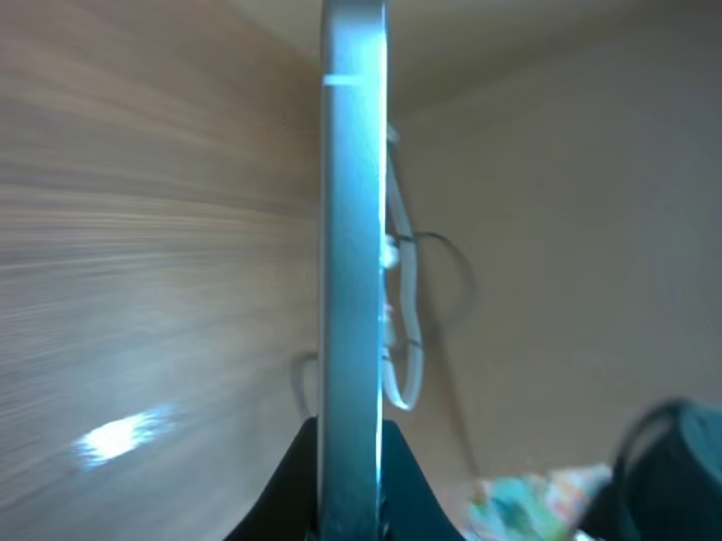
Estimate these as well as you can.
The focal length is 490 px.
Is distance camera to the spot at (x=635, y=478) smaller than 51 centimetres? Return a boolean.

True

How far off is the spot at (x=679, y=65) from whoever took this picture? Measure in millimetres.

840 millimetres.

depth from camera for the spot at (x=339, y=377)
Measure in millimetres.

64 millimetres.

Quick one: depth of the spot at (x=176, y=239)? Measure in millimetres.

360 millimetres.

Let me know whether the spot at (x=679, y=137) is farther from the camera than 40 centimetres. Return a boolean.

True

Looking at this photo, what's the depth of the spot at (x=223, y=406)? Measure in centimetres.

36.2 centimetres.

